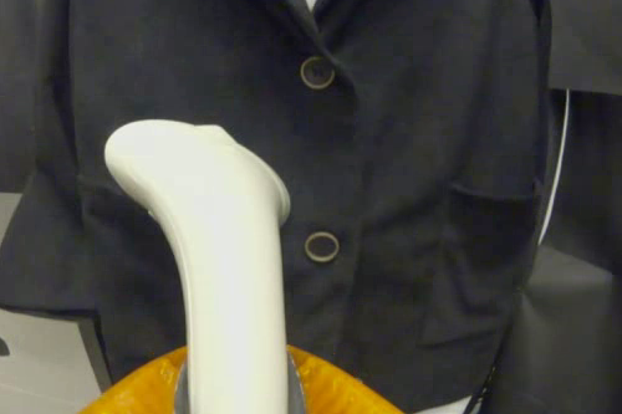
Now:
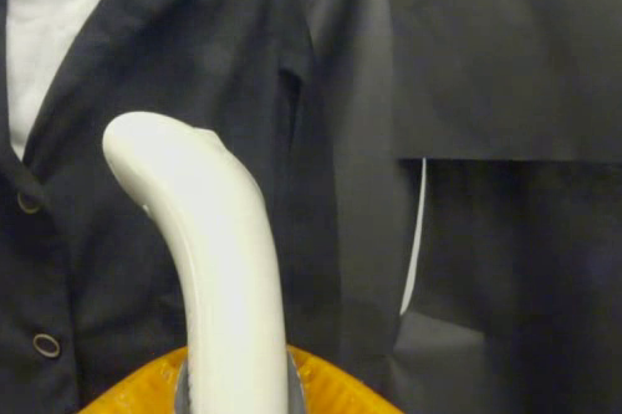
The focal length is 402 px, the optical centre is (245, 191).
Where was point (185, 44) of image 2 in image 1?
out of view
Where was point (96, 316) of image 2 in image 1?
[391, 203]
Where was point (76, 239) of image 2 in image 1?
[376, 117]
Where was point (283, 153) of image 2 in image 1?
[537, 56]
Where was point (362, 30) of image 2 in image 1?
out of view
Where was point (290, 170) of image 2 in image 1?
[539, 74]
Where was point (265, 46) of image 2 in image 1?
out of view
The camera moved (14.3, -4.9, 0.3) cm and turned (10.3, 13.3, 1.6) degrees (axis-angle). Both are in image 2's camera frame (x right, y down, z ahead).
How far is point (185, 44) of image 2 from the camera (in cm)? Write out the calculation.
Match in image 1: out of view, so can't triangulate
Depth by eye ≈ 28.9 cm
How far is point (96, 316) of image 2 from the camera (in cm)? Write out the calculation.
Match in image 1: (391, 203)
Lens distortion: too large to triangulate
Depth by eye ≈ 26.0 cm
